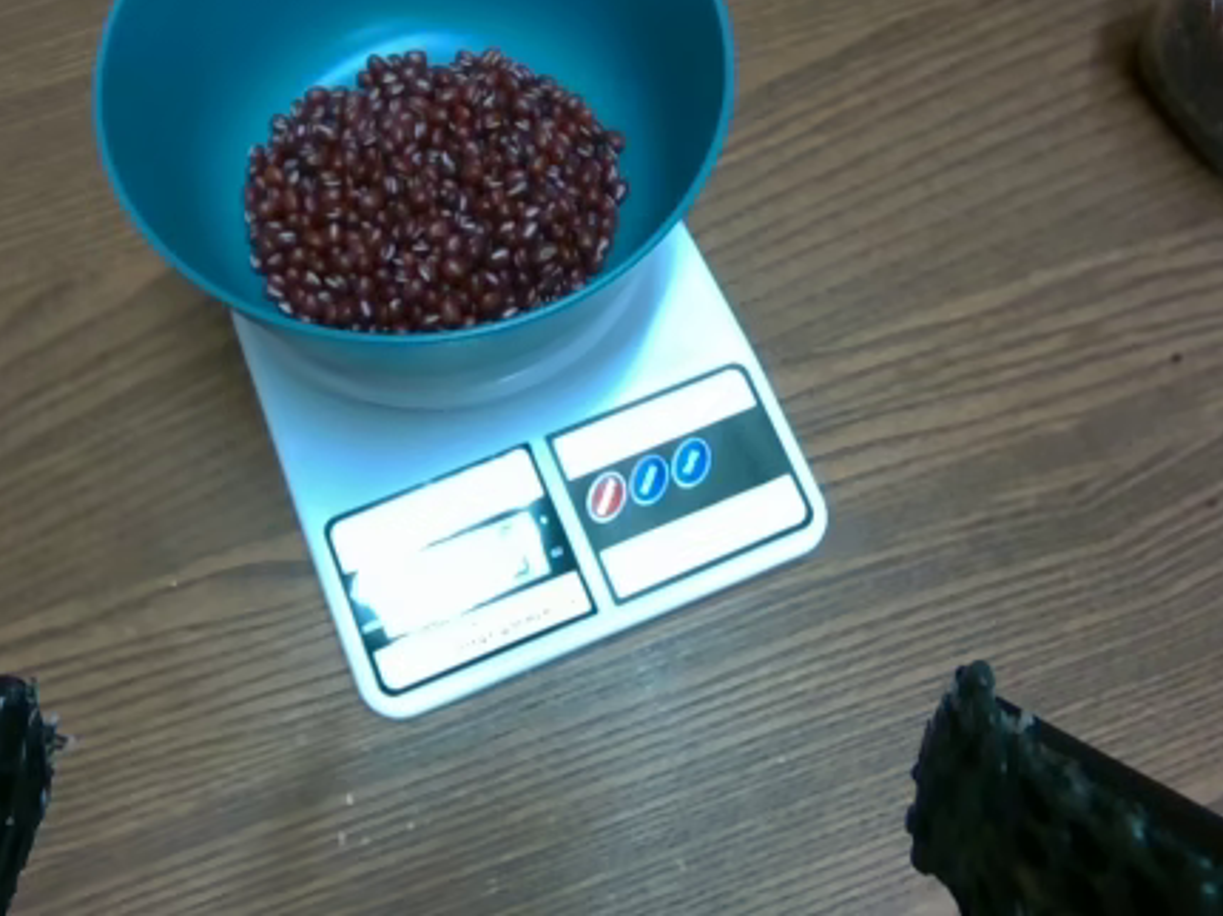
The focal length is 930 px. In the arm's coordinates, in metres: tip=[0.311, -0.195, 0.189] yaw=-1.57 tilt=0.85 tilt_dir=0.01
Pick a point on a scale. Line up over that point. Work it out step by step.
Scale: at (706, 473)
Where the gripper would land: (500, 766)
Gap right in the picture ≈ 0.064 m
Gap up in the picture ≈ 0.085 m
Picture right, in the arm's axes = (cos(yaw), sin(yaw)) = (cos(-1.57), sin(-1.57)) = (0.001, -1.000)
Picture up, in the arm's axes = (-sin(yaw), cos(yaw)) = (1.000, 0.001)
Move = gap right × picture right + gap up × picture up = 0.064 × (0.001, -1.000) + 0.085 × (1.000, 0.001) = (0.085, -0.064) m
Target = tip + move = (0.311, -0.195) + (0.085, -0.064) = (0.396, -0.259) m
Distance to move = √(0.085² + (-0.064)²) = 0.106 m
Lined up to begin with (within 0.02 m)? 0.106 ≥ 0.02, so no
